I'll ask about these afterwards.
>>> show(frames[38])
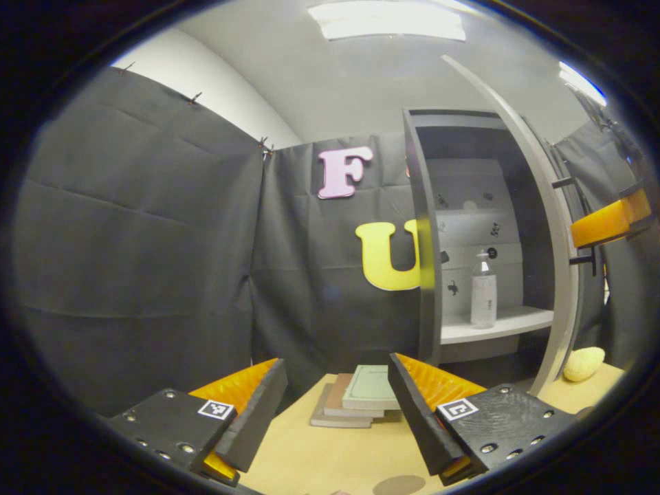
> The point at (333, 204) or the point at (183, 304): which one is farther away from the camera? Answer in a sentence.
Between the point at (183, 304) and the point at (333, 204), the one that lies farther from the camera is the point at (333, 204).
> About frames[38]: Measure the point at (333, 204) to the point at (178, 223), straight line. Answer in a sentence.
Measured in 3D, the distance from the point at (333, 204) to the point at (178, 223) is 729 millimetres.
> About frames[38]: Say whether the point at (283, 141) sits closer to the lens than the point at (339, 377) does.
No.
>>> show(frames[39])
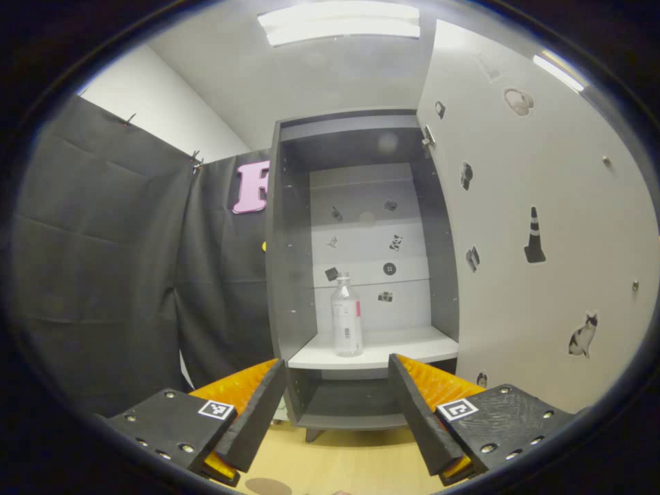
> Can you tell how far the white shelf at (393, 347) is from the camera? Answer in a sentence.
The white shelf at (393, 347) appears at a camera distance of 467 millimetres.
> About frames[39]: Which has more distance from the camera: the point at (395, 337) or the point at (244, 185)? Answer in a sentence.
Of the pair the point at (244, 185) and the point at (395, 337), the one farther out is the point at (244, 185).
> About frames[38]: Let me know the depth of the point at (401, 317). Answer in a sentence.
The distance between the lens and the point at (401, 317) is 842 millimetres.
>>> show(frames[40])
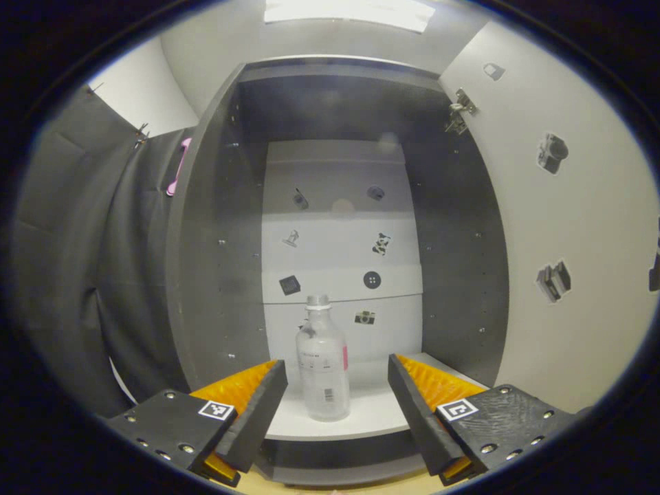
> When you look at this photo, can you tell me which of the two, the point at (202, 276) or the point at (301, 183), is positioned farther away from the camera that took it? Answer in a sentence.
Between the point at (202, 276) and the point at (301, 183), the greater distance from the camera belongs to the point at (301, 183).
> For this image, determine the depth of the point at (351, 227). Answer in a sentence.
The point at (351, 227) has a depth from the camera of 519 millimetres.
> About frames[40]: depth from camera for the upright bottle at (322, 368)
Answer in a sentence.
The estimated depth of the upright bottle at (322, 368) from the camera is 227 millimetres.
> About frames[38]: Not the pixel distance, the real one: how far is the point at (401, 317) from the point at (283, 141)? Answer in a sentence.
A straight line from the point at (401, 317) to the point at (283, 141) would be 2389 millimetres long.
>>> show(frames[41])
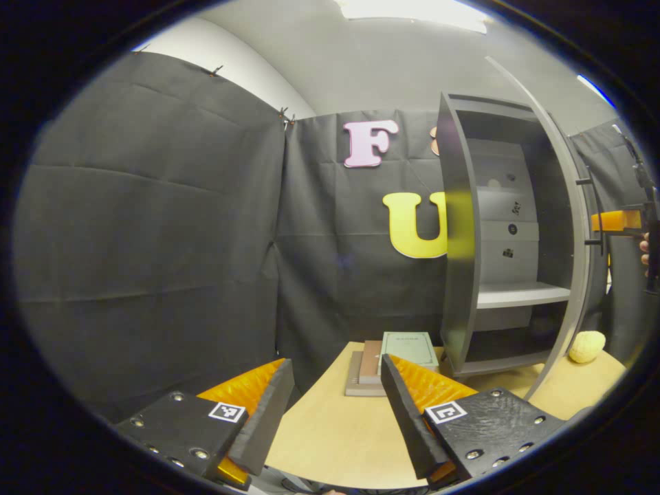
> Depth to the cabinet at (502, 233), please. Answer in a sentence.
The camera depth at the cabinet at (502, 233) is 634 millimetres.
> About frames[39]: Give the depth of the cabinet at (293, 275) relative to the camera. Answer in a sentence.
The distance from the camera to the cabinet at (293, 275) is 542 millimetres.
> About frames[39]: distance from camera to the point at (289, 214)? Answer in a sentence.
The point at (289, 214) is at a depth of 557 millimetres.
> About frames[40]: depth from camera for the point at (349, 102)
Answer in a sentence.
The z-distance from the camera to the point at (349, 102) is 370 millimetres.
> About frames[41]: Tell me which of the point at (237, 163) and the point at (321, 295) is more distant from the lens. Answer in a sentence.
Of the point at (237, 163) and the point at (321, 295), the one farther from the camera is the point at (321, 295).
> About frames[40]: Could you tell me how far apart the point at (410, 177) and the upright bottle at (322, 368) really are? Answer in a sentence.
The Euclidean distance from the point at (410, 177) to the upright bottle at (322, 368) measures 540 millimetres.
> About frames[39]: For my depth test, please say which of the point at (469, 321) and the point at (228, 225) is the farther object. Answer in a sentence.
Comparing the point at (228, 225) and the point at (469, 321), the more distant object is the point at (228, 225).
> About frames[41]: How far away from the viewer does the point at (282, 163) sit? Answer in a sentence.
The camera sees the point at (282, 163) at a depth of 1183 millimetres.
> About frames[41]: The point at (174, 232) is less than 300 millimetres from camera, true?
No.
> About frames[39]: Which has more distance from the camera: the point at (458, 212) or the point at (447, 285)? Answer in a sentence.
As for the point at (447, 285) and the point at (458, 212), the farther away is the point at (447, 285).
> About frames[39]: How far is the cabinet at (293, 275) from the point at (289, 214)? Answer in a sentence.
The estimated distance from the point at (289, 214) to the cabinet at (293, 275) is 179 millimetres.
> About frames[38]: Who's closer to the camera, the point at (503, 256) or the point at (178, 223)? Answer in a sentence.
Of the point at (503, 256) and the point at (178, 223), the one in front from the camera's view is the point at (503, 256).
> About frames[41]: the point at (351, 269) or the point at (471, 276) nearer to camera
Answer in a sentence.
Out of the point at (351, 269) and the point at (471, 276), closest to the camera is the point at (471, 276).
